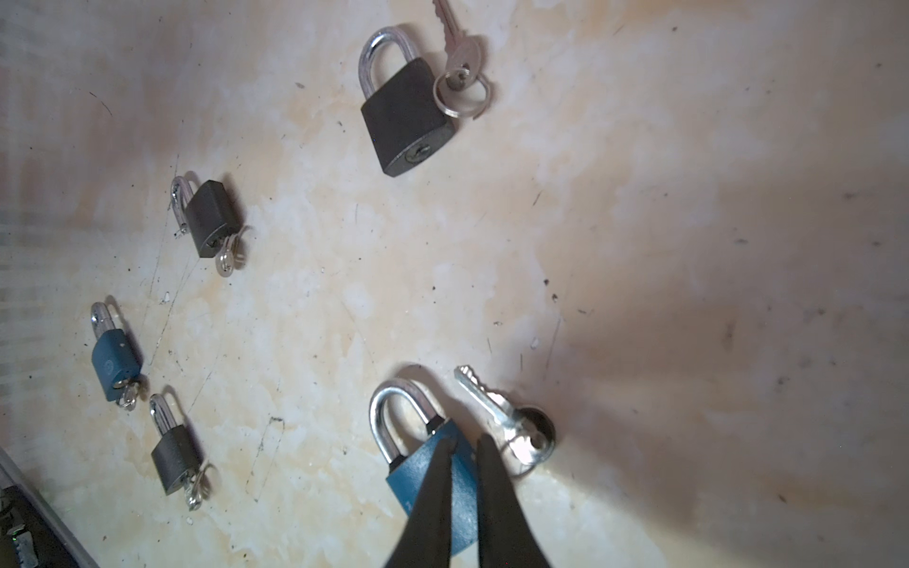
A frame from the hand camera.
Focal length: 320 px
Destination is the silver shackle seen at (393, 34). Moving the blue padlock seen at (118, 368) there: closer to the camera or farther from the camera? Closer.
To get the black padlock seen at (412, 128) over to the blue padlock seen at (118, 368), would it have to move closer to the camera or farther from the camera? Farther.
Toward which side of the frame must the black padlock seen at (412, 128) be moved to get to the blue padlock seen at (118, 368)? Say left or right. Left.
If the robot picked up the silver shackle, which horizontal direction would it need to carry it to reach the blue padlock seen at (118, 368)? Left.
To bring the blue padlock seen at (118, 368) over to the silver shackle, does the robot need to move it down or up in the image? Up.
